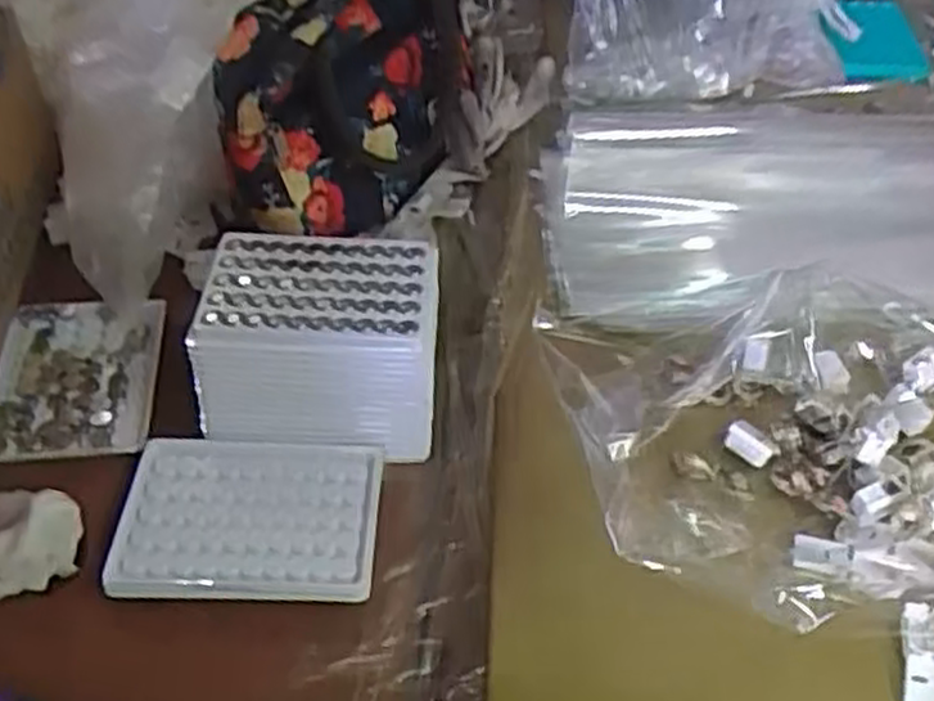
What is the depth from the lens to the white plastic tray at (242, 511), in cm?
51.2
